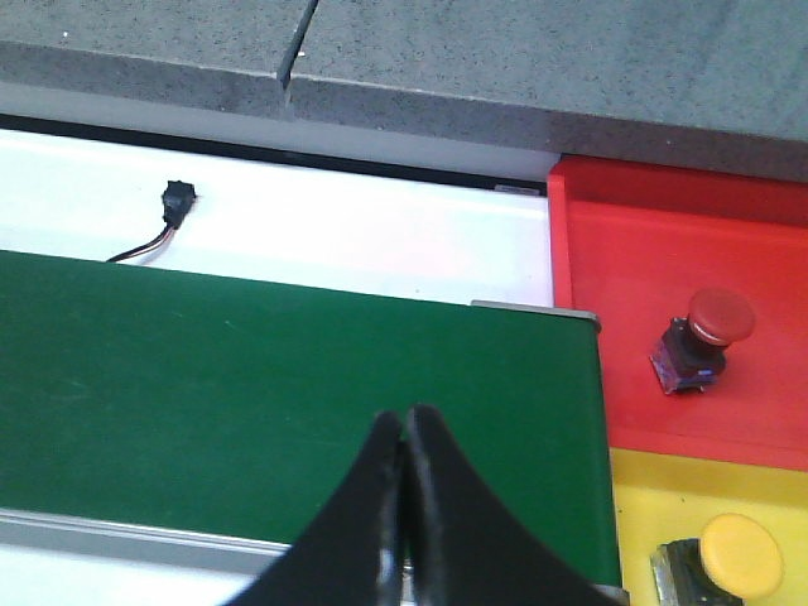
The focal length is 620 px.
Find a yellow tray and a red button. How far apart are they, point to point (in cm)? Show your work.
Yellow tray: pixel (669, 495), depth ≈ 38.2 cm
Red button: pixel (722, 316), depth ≈ 37.1 cm
Offset in the image plane ≈ 11.3 cm
Depth offset = 38.2 − 37.1 = 1.1 cm
Total distance = √(offset in the image plane² + depth offset²) = √(11.3² + 1.1²) = 11.4 cm
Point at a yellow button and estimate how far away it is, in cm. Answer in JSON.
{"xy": [741, 558], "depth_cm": 28.7}
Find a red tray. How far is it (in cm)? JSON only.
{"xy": [647, 234], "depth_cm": 51.4}
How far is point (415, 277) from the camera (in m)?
0.473
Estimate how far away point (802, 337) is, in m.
0.458
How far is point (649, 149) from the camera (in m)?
0.472
